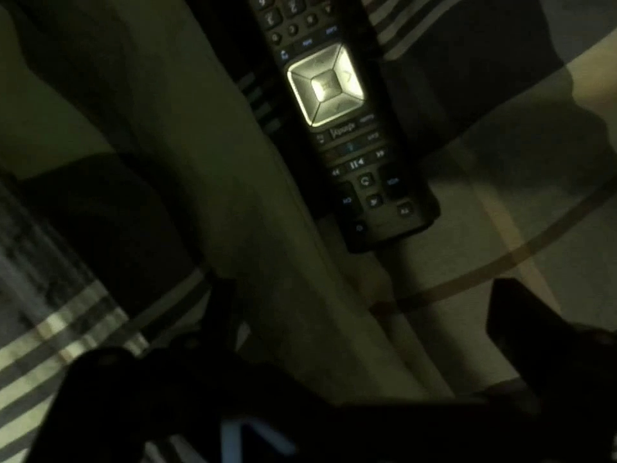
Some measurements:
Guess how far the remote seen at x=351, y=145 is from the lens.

roughly 26.7 centimeters

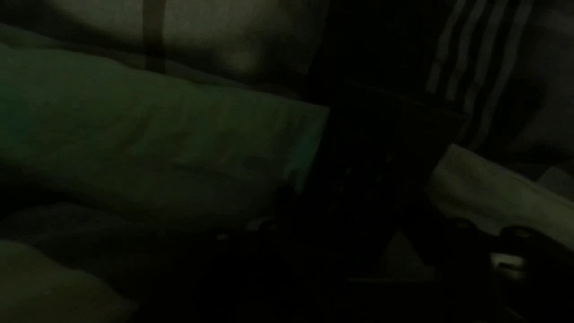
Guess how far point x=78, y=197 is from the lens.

roughly 14.9 centimeters

